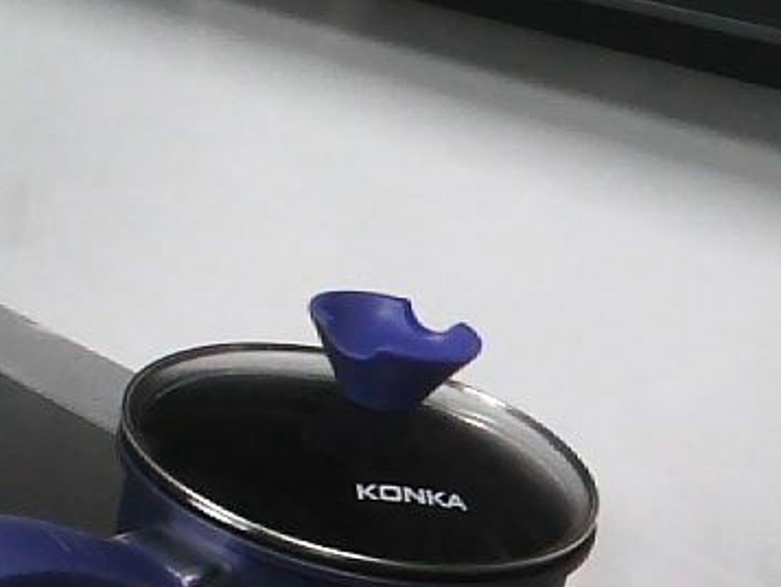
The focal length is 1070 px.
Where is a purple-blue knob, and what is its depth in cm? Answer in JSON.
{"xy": [390, 360], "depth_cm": 35.5}
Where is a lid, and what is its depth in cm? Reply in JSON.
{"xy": [401, 489], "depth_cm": 34.3}
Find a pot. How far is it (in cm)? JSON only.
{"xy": [302, 555], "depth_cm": 30.3}
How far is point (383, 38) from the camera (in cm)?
65.1
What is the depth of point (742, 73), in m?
0.520
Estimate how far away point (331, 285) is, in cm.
70.0
